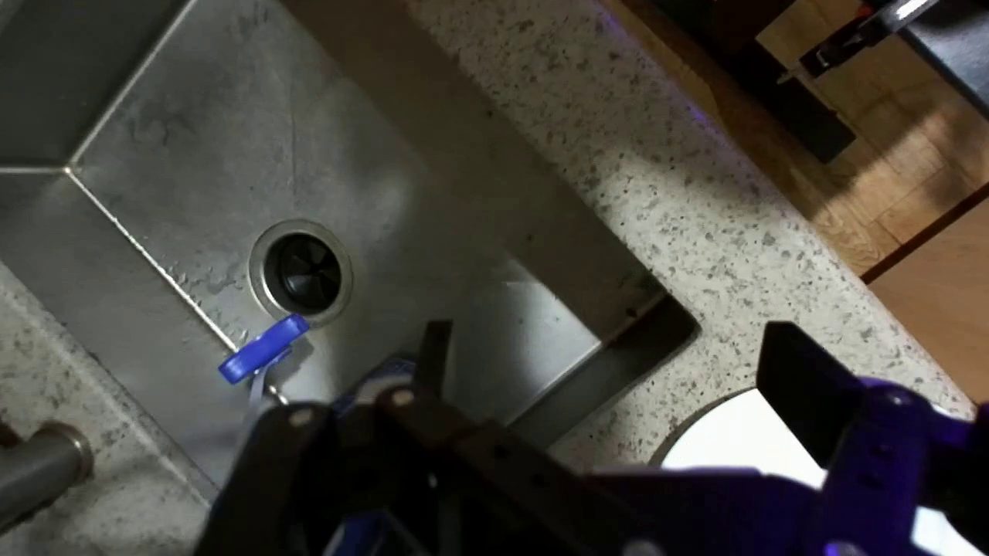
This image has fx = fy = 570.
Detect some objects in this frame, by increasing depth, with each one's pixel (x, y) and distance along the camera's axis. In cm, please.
1. white plate: [743, 431]; 36.7 cm
2. stainless steel sink: [262, 160]; 56.4 cm

